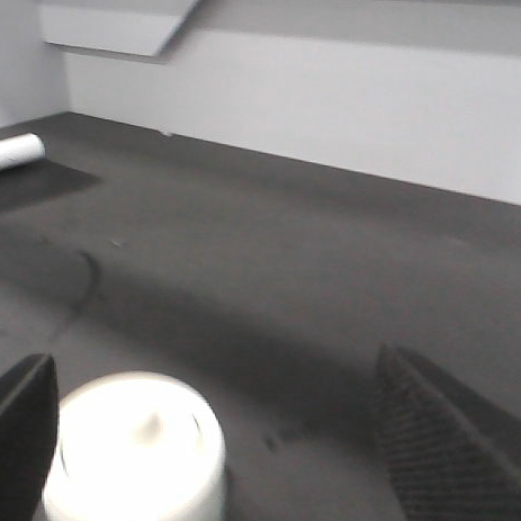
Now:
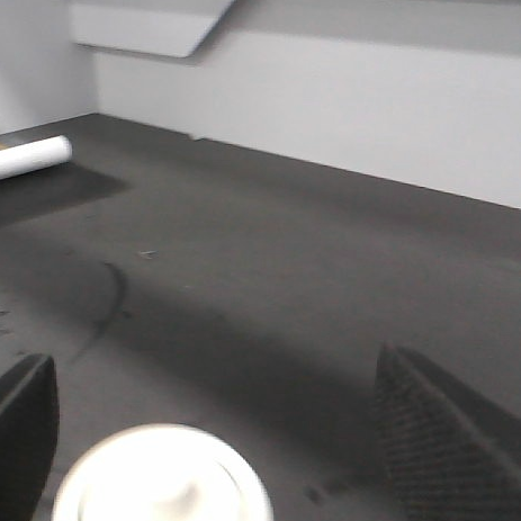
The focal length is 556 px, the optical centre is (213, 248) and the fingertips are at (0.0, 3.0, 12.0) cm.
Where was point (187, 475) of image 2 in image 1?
[153, 409]
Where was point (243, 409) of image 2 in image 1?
[209, 373]
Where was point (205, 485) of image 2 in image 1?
[168, 417]
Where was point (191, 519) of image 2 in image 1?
[157, 443]
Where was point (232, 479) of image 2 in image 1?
[194, 419]
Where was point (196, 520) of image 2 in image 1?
[160, 443]
